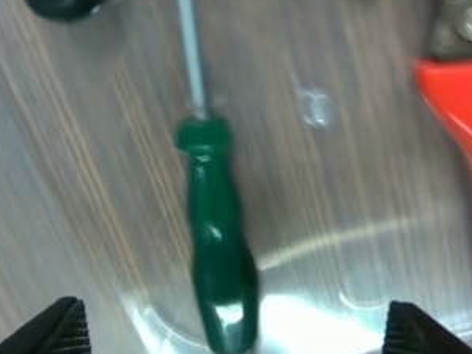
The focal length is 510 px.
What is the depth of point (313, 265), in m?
0.16
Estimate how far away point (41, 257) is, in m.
0.16
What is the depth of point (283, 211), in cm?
15.5
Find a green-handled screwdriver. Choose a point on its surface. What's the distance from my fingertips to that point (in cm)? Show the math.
Where the fingertips would meet: pixel (234, 324), depth ≈ 9.5 cm
Green-handled screwdriver: pixel (216, 247), depth ≈ 13.7 cm
Forward = object depth - fingertip depth = 13.7 - 9.5 = 4.2 cm
Right of the fingertips ≈ -0.5 cm
Down from the fingertips ≈ -0.5 cm
Total distance = √(forward² + right² + down²) = √(4.2² + (-0.5)² + (-0.5)²) = 4.3 cm
